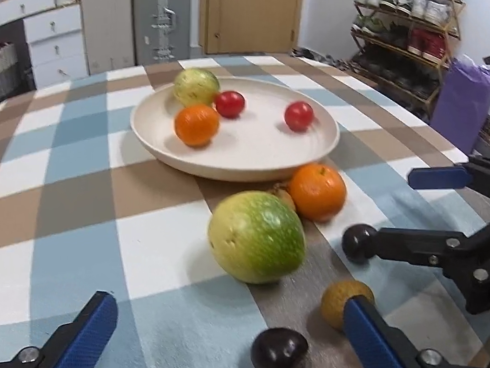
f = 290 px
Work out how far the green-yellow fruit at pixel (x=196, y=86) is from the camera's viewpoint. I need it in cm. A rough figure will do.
About 27cm.
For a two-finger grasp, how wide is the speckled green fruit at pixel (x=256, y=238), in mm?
About 46mm.
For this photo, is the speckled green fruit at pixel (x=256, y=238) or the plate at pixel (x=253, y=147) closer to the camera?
The speckled green fruit.
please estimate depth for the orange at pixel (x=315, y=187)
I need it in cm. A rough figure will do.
About 18cm.
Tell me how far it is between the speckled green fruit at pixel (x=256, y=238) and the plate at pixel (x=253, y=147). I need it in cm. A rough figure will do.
About 14cm.
